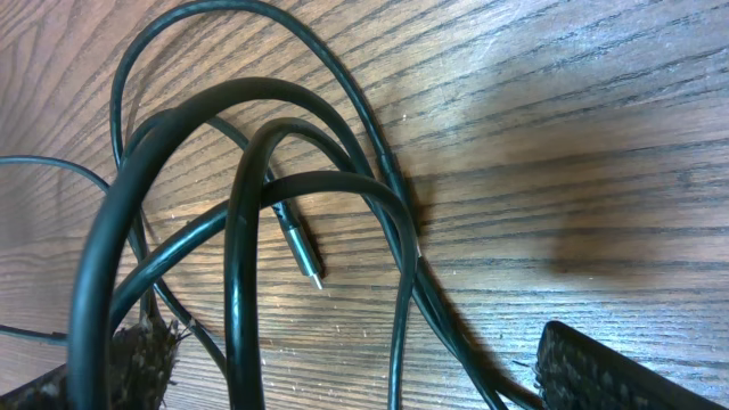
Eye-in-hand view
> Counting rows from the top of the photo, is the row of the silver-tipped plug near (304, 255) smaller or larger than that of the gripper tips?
Smaller.
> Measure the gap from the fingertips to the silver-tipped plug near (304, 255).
About 6.1 centimeters.
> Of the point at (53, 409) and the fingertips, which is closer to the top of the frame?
The fingertips.
